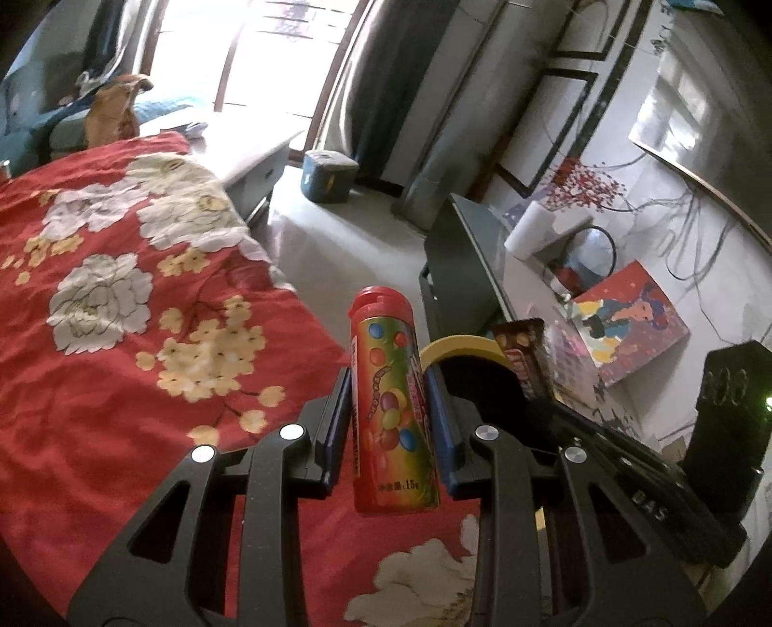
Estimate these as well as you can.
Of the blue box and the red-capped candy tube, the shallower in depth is the red-capped candy tube.
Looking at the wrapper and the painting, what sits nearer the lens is the wrapper.
